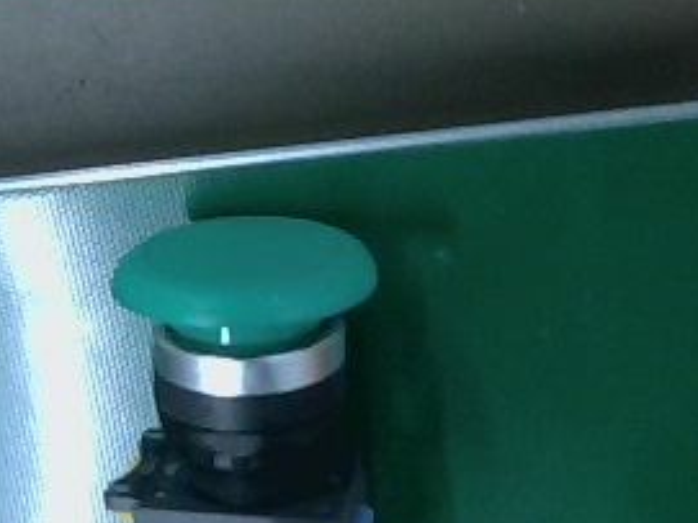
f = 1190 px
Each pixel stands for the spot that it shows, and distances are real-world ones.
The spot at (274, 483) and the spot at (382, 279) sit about 4.1 cm from each other.
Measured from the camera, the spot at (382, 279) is 19.7 cm away.
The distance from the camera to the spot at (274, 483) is 17.3 cm.
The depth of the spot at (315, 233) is 18.7 cm.
